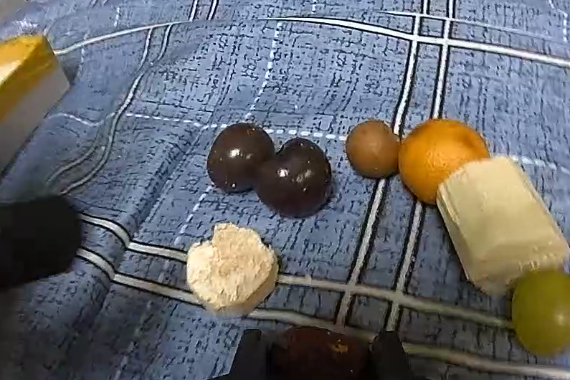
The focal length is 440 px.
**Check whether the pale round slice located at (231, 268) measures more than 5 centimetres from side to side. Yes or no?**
No

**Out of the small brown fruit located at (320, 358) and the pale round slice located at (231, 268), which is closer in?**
The small brown fruit

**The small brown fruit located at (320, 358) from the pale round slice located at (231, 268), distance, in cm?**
4.3 centimetres

